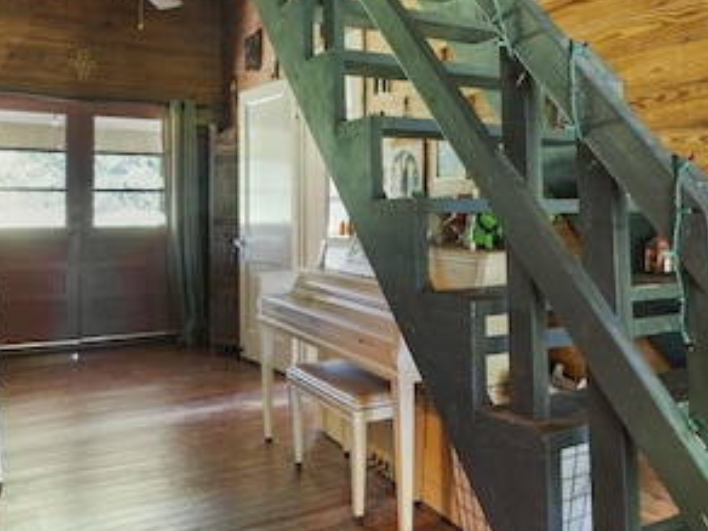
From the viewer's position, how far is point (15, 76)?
6499mm

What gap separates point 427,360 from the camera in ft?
5.48

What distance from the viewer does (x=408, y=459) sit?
2.65 m

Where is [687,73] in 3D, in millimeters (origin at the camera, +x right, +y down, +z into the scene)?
(1061, -609, 2061)

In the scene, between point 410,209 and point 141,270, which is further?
point 141,270

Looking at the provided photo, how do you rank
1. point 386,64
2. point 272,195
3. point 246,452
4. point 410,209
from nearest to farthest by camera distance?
point 410,209, point 386,64, point 246,452, point 272,195

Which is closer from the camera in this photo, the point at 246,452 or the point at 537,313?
the point at 537,313

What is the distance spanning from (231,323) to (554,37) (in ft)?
18.4

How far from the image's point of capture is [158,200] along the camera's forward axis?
7267mm

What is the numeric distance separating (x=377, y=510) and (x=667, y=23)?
224 centimetres

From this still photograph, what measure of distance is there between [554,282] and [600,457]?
0.31m

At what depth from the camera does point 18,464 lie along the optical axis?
3.75m

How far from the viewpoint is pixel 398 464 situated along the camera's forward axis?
2.66 m

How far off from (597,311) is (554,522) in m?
0.46

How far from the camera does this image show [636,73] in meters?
2.24

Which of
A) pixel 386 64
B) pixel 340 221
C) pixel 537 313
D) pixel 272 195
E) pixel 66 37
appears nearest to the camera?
pixel 537 313

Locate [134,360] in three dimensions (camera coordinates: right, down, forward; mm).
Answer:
(-1893, 802, 6366)

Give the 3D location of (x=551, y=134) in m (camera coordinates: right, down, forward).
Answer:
(0.63, -0.42, 2.11)

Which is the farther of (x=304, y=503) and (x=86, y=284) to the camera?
(x=86, y=284)

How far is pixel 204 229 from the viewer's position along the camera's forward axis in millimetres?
7200

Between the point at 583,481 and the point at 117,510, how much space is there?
198cm

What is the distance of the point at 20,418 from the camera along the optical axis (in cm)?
460

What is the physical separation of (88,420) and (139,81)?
12.5 ft
